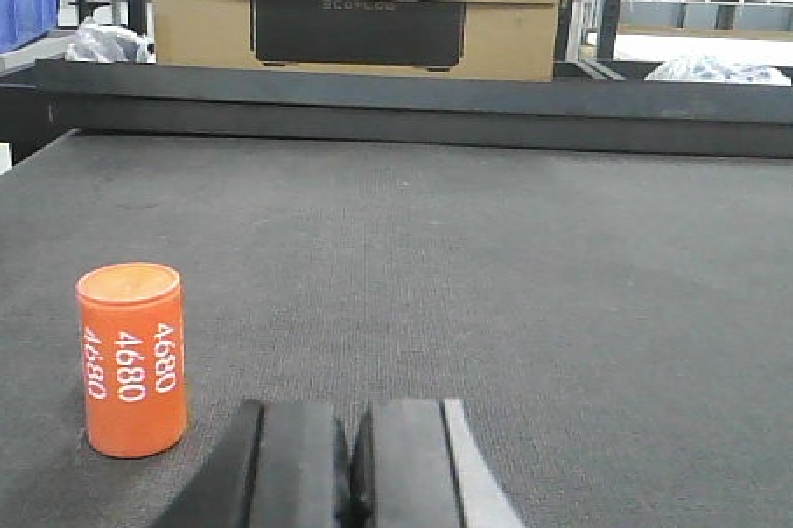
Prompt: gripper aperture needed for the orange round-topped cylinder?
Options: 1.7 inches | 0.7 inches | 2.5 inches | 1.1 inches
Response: 1.7 inches

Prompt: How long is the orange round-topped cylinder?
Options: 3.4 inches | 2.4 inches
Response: 3.4 inches

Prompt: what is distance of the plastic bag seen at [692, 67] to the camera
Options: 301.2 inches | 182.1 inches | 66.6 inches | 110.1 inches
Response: 66.6 inches

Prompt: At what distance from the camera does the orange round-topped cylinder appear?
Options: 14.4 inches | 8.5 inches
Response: 14.4 inches

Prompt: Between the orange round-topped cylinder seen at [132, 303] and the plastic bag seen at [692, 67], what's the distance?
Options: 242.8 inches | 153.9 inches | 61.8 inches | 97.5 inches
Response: 61.8 inches

